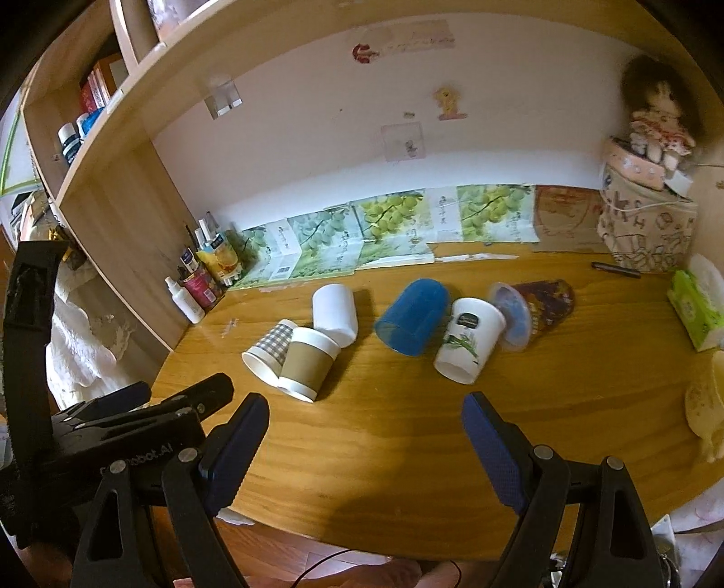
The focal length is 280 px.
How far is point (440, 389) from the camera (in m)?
0.326
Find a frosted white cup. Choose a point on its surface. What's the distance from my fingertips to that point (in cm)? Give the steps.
Where the fingertips would meet: pixel (369, 396), depth ≈ 12.9 cm
Frosted white cup: pixel (476, 325), depth ≈ 29.8 cm
Forward = object depth - fingertip depth = 29.8 - 12.9 = 16.9 cm
Right of the fingertips ≈ 12.1 cm
Down from the fingertips ≈ -3.0 cm
Distance = √(forward² + right² + down²) = √(16.9² + 12.1² + (-3.0)²) = 21.0 cm
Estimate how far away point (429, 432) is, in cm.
29.3
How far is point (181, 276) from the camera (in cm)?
54.9
